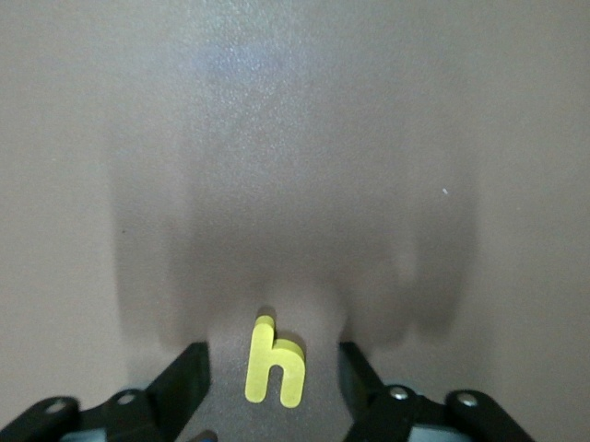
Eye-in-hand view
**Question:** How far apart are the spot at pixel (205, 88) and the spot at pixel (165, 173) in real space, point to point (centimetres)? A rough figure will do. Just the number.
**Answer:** 4

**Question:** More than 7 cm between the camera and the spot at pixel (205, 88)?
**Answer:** Yes

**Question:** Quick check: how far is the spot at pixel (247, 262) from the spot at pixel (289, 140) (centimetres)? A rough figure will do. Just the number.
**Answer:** 5

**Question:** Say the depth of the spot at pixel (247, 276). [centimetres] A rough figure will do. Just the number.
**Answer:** 15

